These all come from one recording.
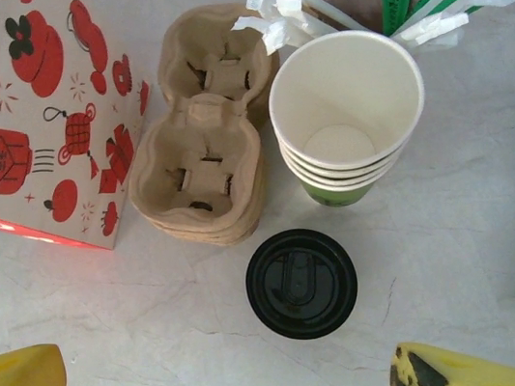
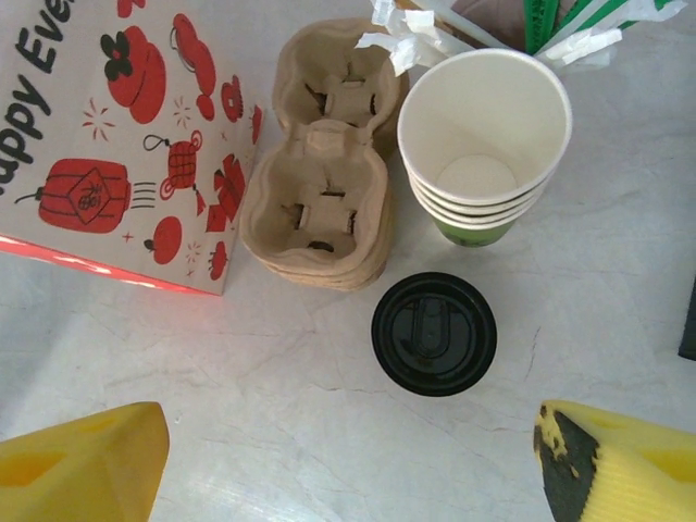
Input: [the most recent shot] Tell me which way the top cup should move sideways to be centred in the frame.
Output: Left.
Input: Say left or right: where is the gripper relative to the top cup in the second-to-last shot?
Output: Left.
